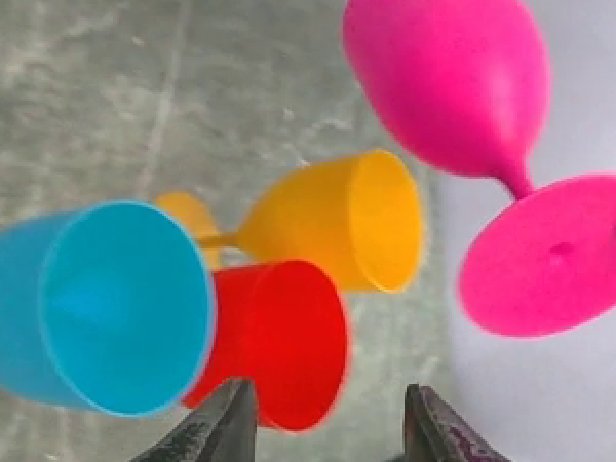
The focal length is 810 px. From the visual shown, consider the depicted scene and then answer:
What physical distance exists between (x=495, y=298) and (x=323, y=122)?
46.7cm

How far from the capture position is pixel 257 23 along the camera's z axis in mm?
656

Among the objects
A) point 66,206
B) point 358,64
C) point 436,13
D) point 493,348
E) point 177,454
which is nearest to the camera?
point 177,454

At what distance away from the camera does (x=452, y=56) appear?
31.8 centimetres

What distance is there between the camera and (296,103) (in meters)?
0.692

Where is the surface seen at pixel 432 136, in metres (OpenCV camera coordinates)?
(0.050, -0.038, 0.324)

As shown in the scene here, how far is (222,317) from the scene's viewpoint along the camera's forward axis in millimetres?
365

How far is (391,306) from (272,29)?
29.0 cm

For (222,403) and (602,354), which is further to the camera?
(602,354)

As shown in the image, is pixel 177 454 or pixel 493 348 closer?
pixel 177 454

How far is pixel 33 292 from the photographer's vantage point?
10.81 inches

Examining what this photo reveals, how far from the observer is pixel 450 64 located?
1.043 feet

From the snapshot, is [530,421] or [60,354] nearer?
[60,354]

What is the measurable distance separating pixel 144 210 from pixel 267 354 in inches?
5.62

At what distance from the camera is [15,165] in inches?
18.16

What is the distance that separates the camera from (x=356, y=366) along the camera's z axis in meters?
0.729

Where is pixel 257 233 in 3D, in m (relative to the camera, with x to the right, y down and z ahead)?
(-0.030, 0.002, 0.484)

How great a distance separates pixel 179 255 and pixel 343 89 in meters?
0.447

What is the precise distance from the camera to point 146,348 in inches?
13.73

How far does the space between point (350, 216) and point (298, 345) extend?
0.245ft

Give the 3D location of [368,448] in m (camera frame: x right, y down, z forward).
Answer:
(0.057, 0.204, 0.738)

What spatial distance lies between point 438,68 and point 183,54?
30.4 cm

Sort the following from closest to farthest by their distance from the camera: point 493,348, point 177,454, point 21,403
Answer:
point 177,454
point 21,403
point 493,348
